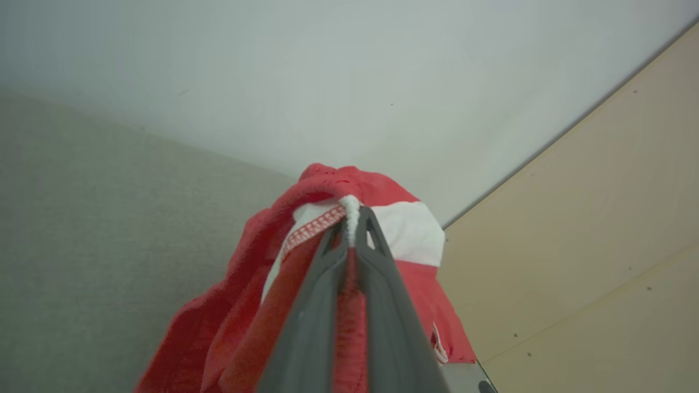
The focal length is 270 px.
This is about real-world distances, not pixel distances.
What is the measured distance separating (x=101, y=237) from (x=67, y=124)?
0.505ft

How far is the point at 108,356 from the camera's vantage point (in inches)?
6.28

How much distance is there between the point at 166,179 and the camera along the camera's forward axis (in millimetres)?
299

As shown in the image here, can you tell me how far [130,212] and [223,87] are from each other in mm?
293

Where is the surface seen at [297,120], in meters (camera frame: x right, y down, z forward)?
(-0.109, -0.177, 0.540)

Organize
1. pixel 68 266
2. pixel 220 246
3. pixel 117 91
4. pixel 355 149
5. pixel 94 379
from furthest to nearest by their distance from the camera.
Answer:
pixel 355 149
pixel 117 91
pixel 220 246
pixel 68 266
pixel 94 379

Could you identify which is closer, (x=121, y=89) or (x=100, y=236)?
(x=100, y=236)

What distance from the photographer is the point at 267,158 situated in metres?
0.576

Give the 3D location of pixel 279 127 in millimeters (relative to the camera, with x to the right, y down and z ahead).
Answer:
(-144, -163, 539)

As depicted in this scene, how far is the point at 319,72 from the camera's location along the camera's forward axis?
1.599 feet

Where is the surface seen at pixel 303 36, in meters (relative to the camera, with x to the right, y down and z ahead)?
(-0.078, -0.285, 0.438)

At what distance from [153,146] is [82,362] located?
8.90 inches

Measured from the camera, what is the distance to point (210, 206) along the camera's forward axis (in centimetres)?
31.6

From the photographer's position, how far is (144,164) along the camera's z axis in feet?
0.963

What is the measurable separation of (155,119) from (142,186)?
0.759ft

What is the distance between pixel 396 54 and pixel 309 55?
152mm

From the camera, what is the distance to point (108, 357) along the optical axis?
159mm

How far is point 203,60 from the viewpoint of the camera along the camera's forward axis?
403 millimetres

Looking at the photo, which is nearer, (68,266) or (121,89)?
(68,266)

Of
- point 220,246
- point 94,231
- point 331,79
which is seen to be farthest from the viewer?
point 331,79

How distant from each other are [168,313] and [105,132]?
224mm

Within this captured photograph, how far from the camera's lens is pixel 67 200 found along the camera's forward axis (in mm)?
204

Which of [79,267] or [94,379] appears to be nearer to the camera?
[94,379]
